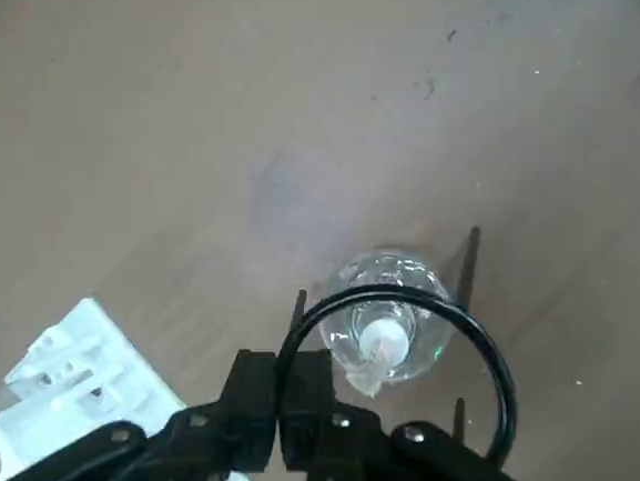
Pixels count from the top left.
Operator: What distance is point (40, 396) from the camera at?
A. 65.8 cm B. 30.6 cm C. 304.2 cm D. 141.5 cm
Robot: B. 30.6 cm
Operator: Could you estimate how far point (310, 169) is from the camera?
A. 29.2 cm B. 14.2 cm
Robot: A. 29.2 cm
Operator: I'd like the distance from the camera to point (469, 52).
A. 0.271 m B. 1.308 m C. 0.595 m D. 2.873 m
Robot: A. 0.271 m
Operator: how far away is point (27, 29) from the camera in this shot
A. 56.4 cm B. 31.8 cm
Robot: B. 31.8 cm
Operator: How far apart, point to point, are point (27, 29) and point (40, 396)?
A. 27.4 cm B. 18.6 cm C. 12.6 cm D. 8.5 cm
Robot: A. 27.4 cm
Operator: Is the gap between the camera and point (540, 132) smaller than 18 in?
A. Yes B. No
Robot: A. Yes
